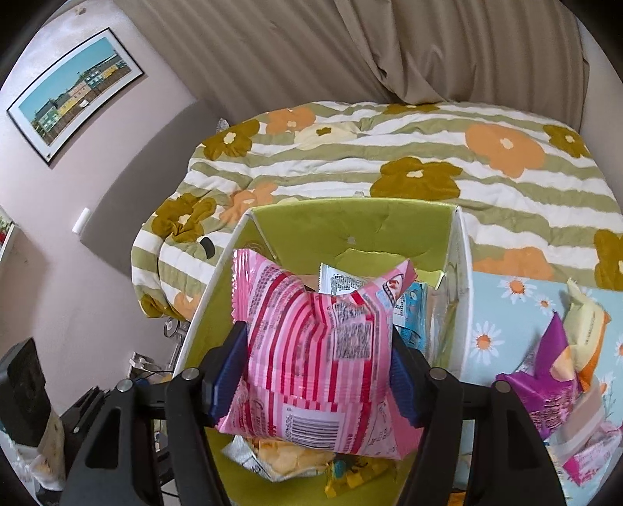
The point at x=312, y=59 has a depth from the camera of 79.2 cm.
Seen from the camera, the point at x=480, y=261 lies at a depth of 42.3 cm.
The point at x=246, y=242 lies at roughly 28.9 cm from the camera.
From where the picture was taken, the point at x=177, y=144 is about 99.6 cm away.
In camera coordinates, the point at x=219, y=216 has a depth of 84.1 cm.
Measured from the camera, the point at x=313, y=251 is 30.8 cm away.
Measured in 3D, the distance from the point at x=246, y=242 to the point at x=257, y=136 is 87.7 cm.
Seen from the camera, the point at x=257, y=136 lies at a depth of 95.2 cm.
